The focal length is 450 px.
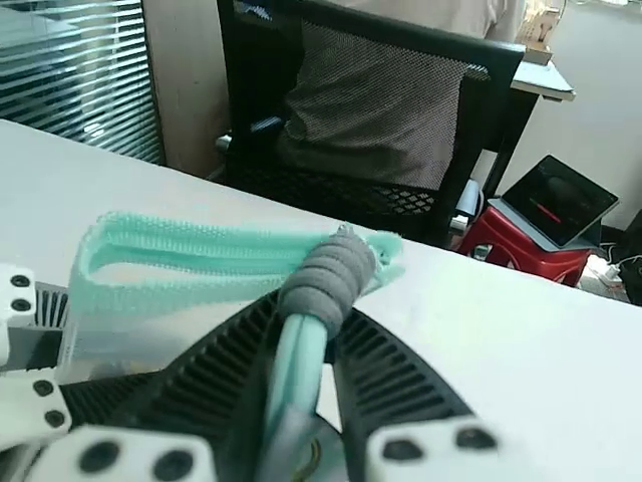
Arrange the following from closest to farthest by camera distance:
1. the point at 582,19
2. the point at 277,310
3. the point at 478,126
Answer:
the point at 277,310, the point at 478,126, the point at 582,19

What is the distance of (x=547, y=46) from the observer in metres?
1.653

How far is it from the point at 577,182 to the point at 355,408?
48.62 inches

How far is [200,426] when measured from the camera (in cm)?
8.5

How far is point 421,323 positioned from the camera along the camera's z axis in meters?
0.429

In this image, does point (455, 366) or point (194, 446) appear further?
point (455, 366)

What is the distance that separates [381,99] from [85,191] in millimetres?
461

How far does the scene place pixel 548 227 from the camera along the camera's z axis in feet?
3.867

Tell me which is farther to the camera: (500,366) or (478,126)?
(478,126)

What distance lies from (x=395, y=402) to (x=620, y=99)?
80.37 inches

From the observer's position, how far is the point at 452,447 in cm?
7.7

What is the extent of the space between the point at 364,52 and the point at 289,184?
0.907 feet

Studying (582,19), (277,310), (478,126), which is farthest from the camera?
(582,19)

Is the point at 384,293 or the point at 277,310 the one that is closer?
the point at 277,310

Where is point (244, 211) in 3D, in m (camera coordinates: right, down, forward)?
(-0.099, -0.034, 0.514)

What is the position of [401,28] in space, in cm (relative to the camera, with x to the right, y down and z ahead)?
(9.5, -28.7, 61.4)

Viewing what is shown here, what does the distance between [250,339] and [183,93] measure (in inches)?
48.96

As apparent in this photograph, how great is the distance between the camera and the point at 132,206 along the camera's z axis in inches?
18.87

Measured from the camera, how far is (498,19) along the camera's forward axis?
0.817 meters

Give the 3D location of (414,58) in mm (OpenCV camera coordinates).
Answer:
(126, -276, 686)

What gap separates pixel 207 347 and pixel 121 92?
111.7 cm

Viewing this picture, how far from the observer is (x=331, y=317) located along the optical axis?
0.378 feet

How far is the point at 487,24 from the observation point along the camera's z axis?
79.3 centimetres
